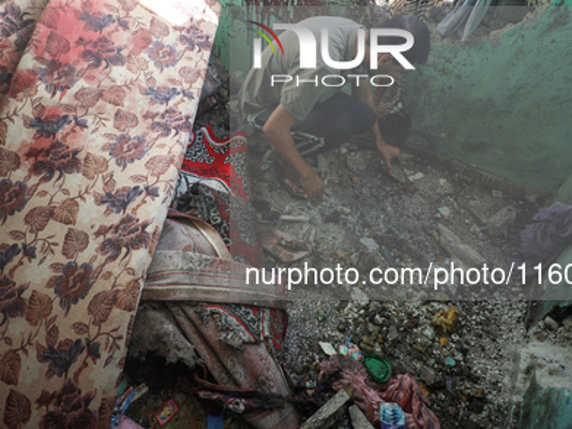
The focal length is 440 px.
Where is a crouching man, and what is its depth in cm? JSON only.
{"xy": [325, 91], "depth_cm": 186.1}
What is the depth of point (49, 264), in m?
1.163
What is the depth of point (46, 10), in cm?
131.9
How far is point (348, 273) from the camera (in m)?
1.716
